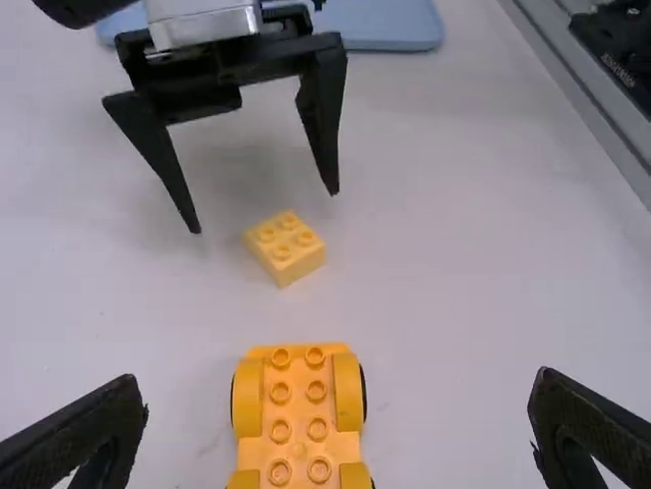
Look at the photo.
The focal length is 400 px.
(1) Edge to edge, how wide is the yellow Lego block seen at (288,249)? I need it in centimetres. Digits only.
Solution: 3.5
